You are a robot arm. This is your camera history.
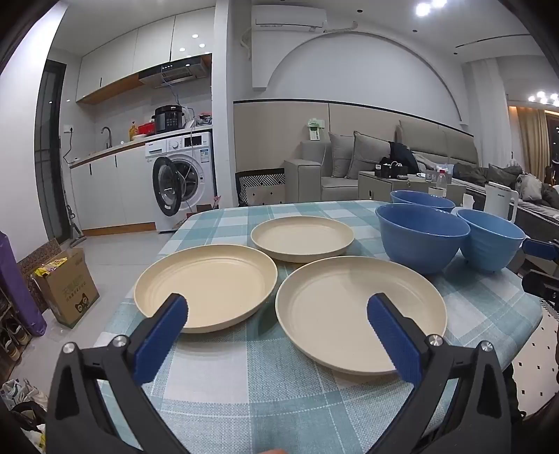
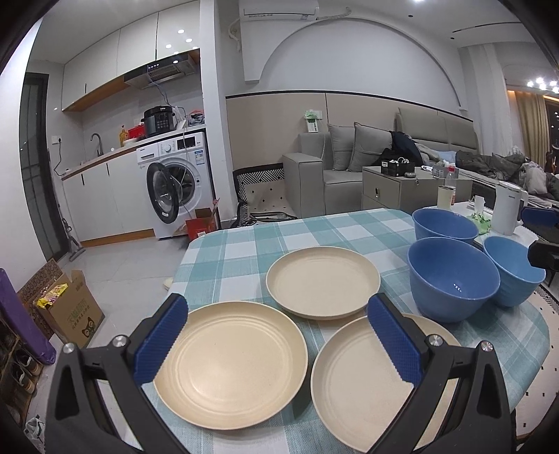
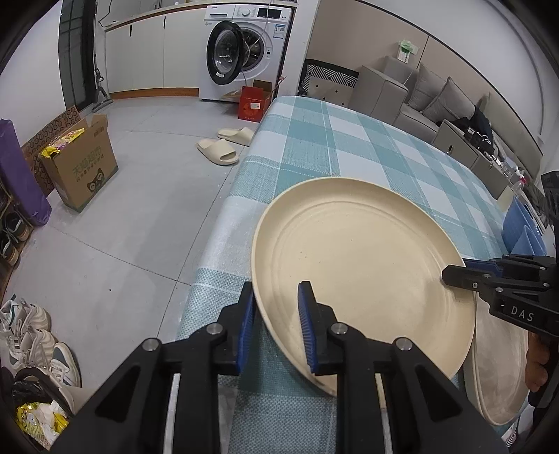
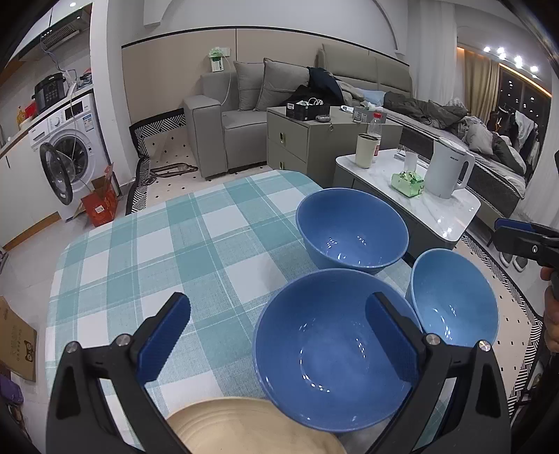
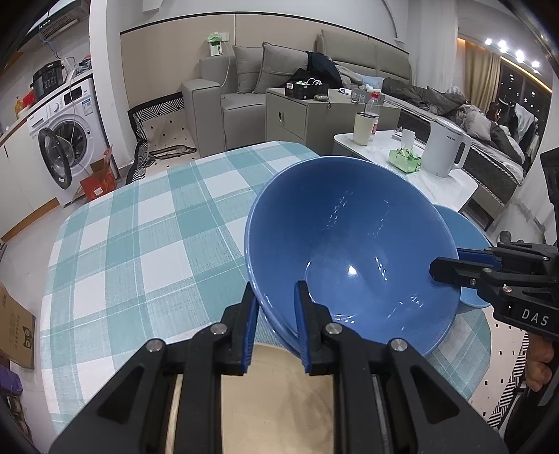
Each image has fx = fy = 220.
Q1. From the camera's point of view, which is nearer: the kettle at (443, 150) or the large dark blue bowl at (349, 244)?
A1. large dark blue bowl

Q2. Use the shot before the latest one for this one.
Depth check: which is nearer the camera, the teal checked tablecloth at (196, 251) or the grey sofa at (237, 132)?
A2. teal checked tablecloth

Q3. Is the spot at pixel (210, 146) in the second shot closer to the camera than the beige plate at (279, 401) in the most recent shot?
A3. no

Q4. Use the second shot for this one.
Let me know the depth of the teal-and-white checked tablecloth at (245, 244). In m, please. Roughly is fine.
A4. 0.5

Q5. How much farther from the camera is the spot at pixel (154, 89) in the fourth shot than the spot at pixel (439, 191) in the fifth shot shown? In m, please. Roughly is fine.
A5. 0.7

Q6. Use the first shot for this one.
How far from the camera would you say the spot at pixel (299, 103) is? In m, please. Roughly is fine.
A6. 2.0

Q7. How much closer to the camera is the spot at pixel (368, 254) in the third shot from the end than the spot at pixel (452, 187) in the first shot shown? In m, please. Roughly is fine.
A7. 0.9

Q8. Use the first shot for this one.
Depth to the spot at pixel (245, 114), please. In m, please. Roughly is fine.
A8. 2.0

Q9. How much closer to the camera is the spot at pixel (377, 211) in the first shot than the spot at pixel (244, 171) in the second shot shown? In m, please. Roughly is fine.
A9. 1.8

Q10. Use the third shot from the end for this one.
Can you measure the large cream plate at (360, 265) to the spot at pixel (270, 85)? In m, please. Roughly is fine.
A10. 1.5

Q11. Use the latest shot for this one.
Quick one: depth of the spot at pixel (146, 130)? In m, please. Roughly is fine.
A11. 1.6

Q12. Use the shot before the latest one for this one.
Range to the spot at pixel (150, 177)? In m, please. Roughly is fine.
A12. 1.5

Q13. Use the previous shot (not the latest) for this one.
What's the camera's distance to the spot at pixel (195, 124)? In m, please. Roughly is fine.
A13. 1.1

